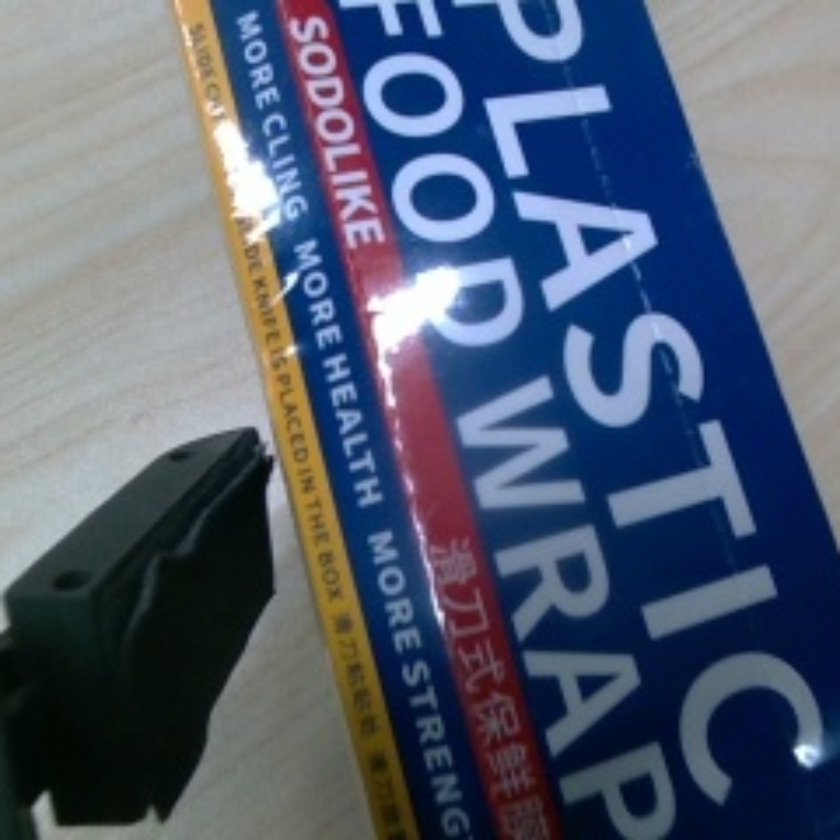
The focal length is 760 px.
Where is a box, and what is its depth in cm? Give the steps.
Position in the image: (575, 435)
Endpoints: (289, 489), (767, 364)
Size in pixels = √((767 − 289)² + (489 − 364)²) = 494 px
Physical size ≈ 4.8 cm
Depth = focal length × physical size ÷ size in pixels = 760 × 4.8 ÷ 494 = 7.4 cm
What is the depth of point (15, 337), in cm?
12.0
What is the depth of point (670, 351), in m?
0.07
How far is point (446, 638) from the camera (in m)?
0.07
